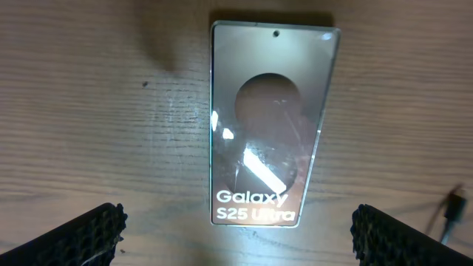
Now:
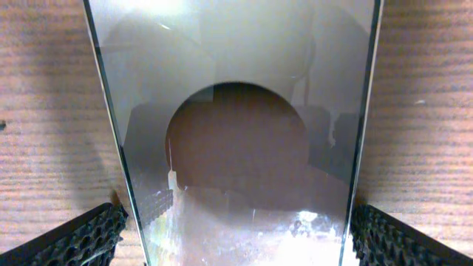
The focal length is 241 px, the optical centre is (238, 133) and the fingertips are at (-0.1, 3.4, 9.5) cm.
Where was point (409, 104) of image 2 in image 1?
[348, 90]
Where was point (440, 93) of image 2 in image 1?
[362, 86]
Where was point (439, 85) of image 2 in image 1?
[362, 82]
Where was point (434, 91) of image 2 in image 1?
[360, 85]
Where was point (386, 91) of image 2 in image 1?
[338, 82]
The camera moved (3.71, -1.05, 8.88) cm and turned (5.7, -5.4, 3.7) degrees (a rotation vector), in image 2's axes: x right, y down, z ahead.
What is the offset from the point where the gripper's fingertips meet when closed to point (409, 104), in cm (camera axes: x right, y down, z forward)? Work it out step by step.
Same point in image 1: (348, 90)
Lens distortion: small
With the camera's turn undone = (348, 90) rotated by (-5.7, 5.4, -3.7) degrees = (372, 105)
Disparity in x = 372 - 409 = -37 px
Pixels from centre = 372 - 238 = 134 px
Depth = (focal length × move right - pixels from centre × move ahead) / disparity = (241 × 3.71 - 134 × 8.88) / (-37) = (894.11 - 1189.92) / (-37) = -295.81 / (-37) = 8.0 cm
Right of the camera = (x - centre x) × depth / focal length = (409 - 238) × 8.0 / 241 = 5.7 cm
Down from the camera = (y - centre y) × depth / focal length = (104 - 133) × 8.0 / 241 = -1.0 cm
Offset = (right, down, depth) - fingertips = (5.7, -1.0, 8.0) - (-0.1, 3.4, 9.5) = (5.8, -4.4, -1.5) cm
Between the fingers? no
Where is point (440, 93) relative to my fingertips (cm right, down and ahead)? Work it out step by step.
Same point in image 1: (362, 86)
Lens distortion: small
With the camera's turn undone = (362, 86) rotated by (-5.7, 5.4, -3.7) degrees = (387, 100)
Disparity in x = 387 - 440 = -53 px
Pixels from centre = 387 - 238 = 149 px
Depth = (focal length × move right - pixels from centre × move ahead) / disparity = (241 × 3.71 - 149 × 8.88) / (-53) = (894.11 - 1323.12) / (-53) = -429.01 / (-53) = 8.1 cm
Right of the camera = (x - centre x) × depth / focal length = (440 - 238) × 8.1 / 241 = 6.8 cm
Down from the camera = (y - centre y) × depth / focal length = (93 - 133) × 8.1 / 241 = -1.3 cm
Offset = (right, down, depth) - fingertips = (6.8, -1.3, 8.1) - (-0.1, 3.4, 9.5) = (6.9, -4.7, -1.4) cm
Between the fingers? no
